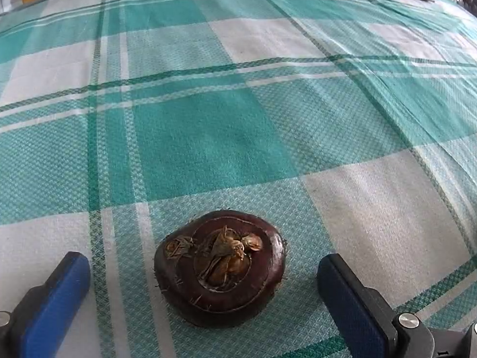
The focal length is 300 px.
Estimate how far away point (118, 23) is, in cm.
24.9
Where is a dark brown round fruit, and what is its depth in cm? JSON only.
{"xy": [219, 268], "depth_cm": 9.2}
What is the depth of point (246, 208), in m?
0.130
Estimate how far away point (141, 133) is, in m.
0.160
